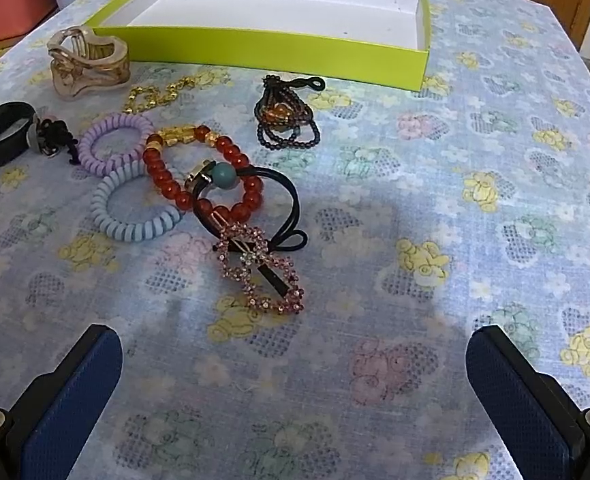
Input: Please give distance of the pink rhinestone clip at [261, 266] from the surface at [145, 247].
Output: around 61 mm
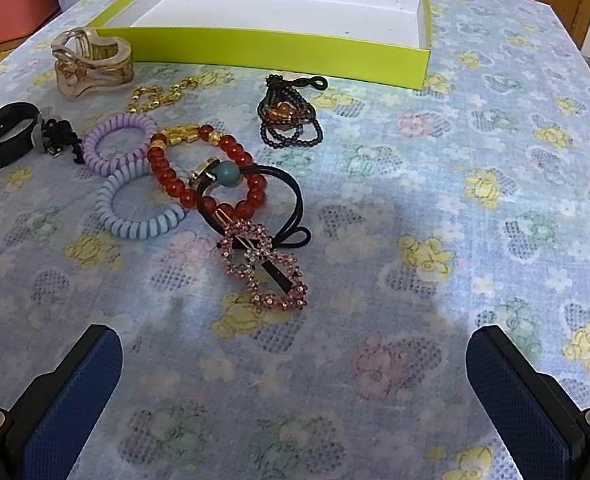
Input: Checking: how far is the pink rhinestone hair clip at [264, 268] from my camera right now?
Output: around 186 mm
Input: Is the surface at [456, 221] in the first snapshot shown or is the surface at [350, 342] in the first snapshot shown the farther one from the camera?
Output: the surface at [456, 221] in the first snapshot shown
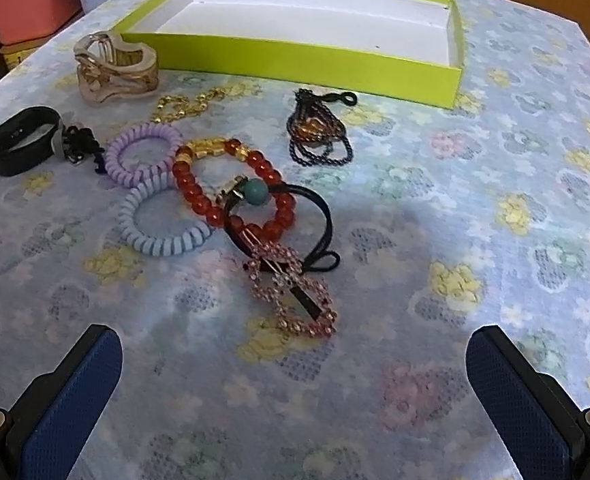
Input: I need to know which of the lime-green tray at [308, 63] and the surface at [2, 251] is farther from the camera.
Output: the lime-green tray at [308, 63]
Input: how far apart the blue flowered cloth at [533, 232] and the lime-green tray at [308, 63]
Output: around 186 mm
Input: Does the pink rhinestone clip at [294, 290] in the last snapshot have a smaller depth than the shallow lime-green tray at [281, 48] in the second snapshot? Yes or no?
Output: yes
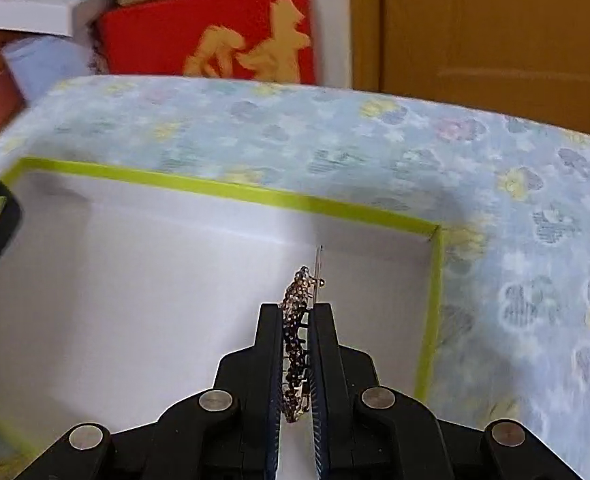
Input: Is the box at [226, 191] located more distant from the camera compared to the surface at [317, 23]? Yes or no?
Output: no
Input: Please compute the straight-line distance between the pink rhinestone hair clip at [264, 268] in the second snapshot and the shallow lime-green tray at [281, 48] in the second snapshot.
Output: around 174 mm
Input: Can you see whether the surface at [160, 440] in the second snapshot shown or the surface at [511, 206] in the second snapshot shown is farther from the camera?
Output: the surface at [511, 206] in the second snapshot shown
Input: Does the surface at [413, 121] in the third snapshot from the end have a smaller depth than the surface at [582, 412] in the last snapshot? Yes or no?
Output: no
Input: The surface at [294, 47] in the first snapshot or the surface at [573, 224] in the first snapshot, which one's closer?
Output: the surface at [573, 224] in the first snapshot
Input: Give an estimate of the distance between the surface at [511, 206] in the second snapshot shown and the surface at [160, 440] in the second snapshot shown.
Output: around 209 mm
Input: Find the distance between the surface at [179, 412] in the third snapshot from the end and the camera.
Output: around 150 mm
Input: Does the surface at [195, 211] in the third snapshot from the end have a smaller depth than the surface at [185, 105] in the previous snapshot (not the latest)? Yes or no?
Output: yes
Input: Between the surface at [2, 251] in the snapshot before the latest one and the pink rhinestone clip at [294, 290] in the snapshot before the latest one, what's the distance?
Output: around 169 mm
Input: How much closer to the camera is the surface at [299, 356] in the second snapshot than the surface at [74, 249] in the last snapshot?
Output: 66 mm
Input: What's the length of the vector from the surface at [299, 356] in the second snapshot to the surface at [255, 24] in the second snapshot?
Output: around 295 mm
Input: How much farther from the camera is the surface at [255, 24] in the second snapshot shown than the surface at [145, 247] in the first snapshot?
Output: 141 mm
